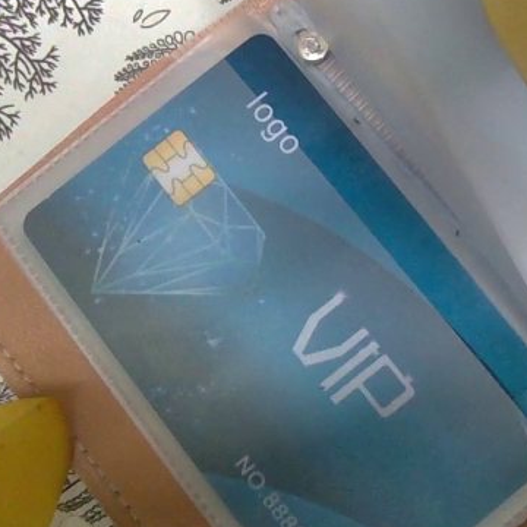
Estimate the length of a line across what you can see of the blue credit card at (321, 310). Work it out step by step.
True span ≈ 5.4 cm
Edge pixels: (173, 433), (426, 225)
Span in pixels = √((426 − 173)² + (433 − 225)²) = 328 px
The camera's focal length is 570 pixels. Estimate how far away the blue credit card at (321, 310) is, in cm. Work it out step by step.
Depth = focal length × true span / span in pixels = 570 × 5.4 / 328 = 9.4 cm
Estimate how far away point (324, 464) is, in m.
0.09
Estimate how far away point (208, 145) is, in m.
0.10
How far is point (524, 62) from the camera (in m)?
0.07
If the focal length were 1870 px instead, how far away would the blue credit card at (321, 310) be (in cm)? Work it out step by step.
Depth = focal length × true span / span in pixels = 1870 × 5.4 / 328 = 30.8 cm
